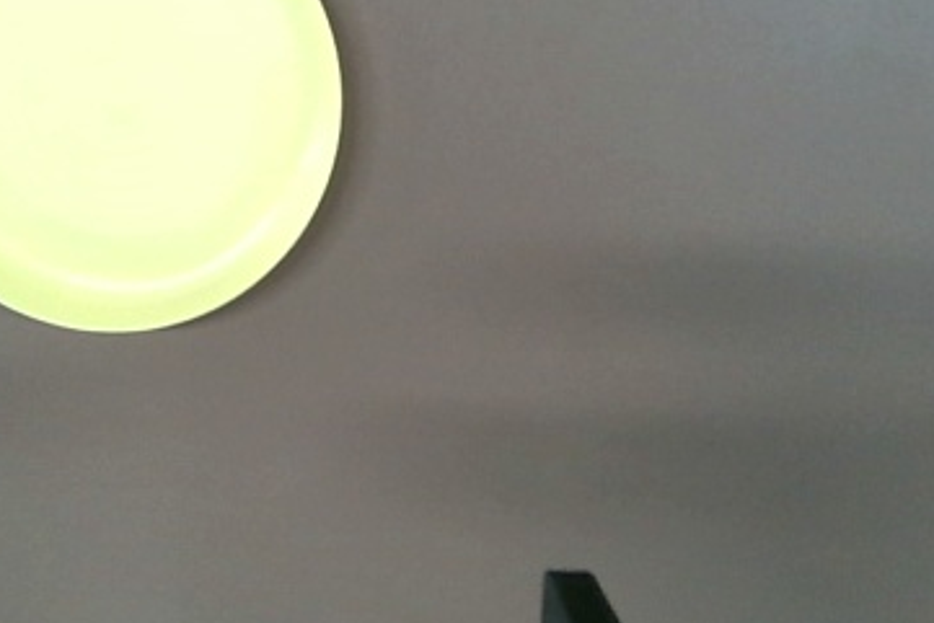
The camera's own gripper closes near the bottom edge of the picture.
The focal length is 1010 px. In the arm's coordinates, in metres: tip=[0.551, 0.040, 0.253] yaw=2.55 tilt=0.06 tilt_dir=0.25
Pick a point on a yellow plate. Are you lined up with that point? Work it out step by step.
Yellow plate: pixel (107, 94)
Going straight down, the gripper lands at: (316, 279)
Gap right in the picture: about -0.082 m
Gap up in the picture: about 0.077 m
Picture right, in the arm's axes = (cos(yaw), sin(yaw)) = (cos(2.55), sin(2.55)) = (-0.830, 0.558)
Picture up, in the arm's axes = (-sin(yaw), cos(yaw)) = (-0.558, -0.830)
Move = gap right * picture right + gap up * picture up = -0.082 * (-0.830, 0.558) + 0.077 * (-0.558, -0.830) = (0.025, -0.110) m
Target = tip + move = (0.551, 0.040) + (0.025, -0.110) = (0.576, -0.070) m
Length of the move = sqrt(0.025^2 + (-0.110)^2) = 0.113 m
Lined up (within 0.02 m)? 0.113 >= 0.02, so no
